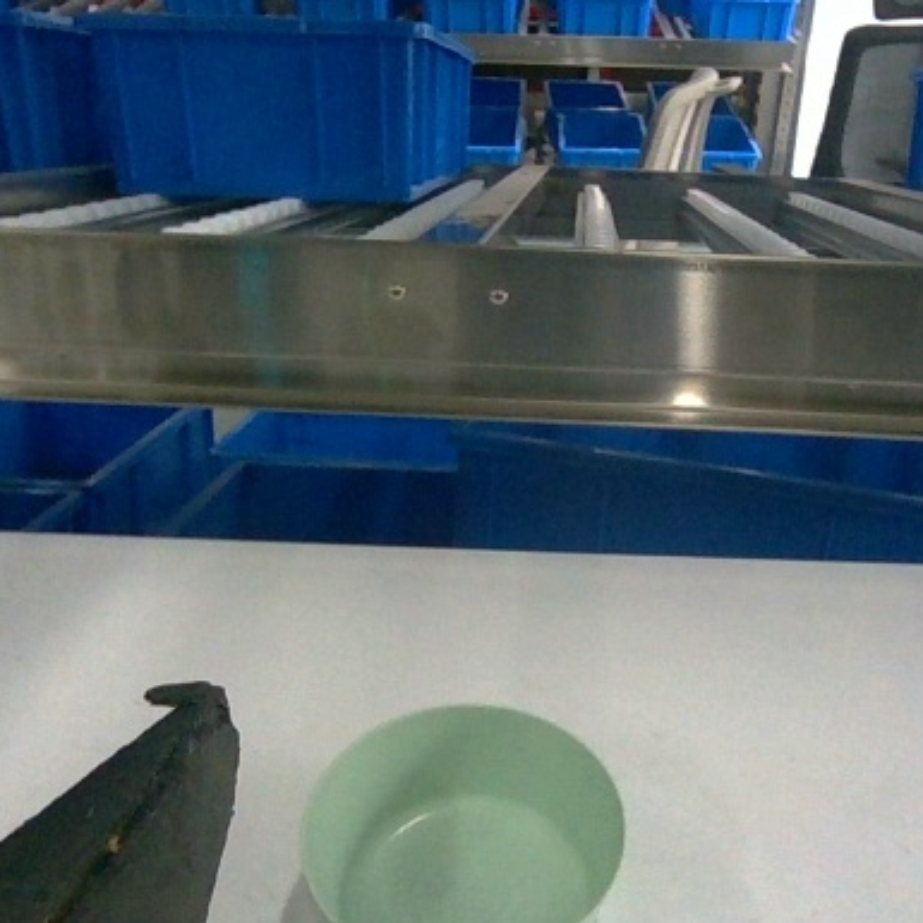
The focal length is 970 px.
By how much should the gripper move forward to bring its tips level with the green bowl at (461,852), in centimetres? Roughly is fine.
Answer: ~19cm
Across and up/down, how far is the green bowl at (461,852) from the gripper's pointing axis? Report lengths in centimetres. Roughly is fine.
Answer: Left: 5cm, down: 25cm
